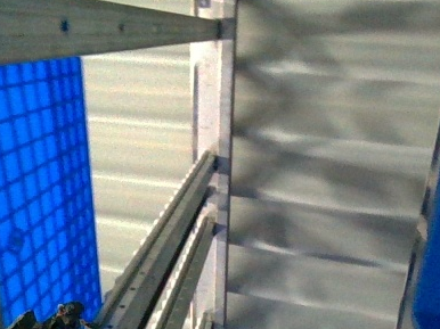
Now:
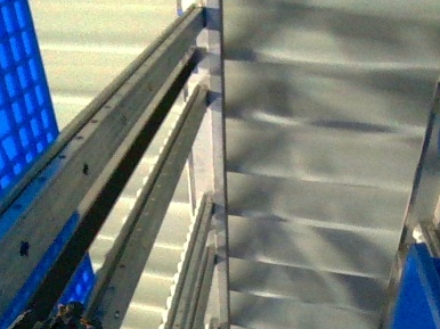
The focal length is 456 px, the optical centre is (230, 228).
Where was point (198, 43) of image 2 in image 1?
[210, 183]
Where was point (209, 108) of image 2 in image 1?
[214, 238]
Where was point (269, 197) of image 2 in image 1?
[265, 317]
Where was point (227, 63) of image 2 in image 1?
[233, 198]
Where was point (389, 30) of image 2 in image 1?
[374, 182]
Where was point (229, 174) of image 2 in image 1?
[229, 295]
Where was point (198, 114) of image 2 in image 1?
[205, 244]
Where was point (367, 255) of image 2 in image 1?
out of view
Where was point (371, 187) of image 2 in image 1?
[359, 313]
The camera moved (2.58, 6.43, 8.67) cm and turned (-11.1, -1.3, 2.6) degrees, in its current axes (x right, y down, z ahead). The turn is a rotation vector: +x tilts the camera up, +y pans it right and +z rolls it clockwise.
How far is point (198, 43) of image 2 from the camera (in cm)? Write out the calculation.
Same point in image 1: (210, 183)
Lens distortion: small
With the camera's turn undone = (210, 183) rotated by (11.1, 1.3, -2.6) degrees = (216, 92)
Disparity in y = 92 - 43 = 49 px
Pixels from centre = 92 - 228 = -136 px
Depth = (focal length * move down - pixels from centre * move ahead) / disparity = (456 * 6.43 - (-136) * 8.67) / 49 = (2932.08 - (-1179.12)) / 49 = 4111.2 / 49 = 83.9 cm
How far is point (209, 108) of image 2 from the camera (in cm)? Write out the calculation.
Same point in image 1: (214, 238)
Lens distortion: small
With the camera's turn undone = (214, 238) rotated by (11.1, 1.3, -2.6) degrees = (223, 149)
Disparity in y = 149 - 108 = 41 px
Pixels from centre = 149 - 228 = -79 px
Depth = (focal length * move down - pixels from centre * move ahead) / disparity = (456 * 6.43 - (-79) * 8.67) / 41 = (2932.08 - (-684.93)) / 41 = 3617.01 / 41 = 88.2 cm
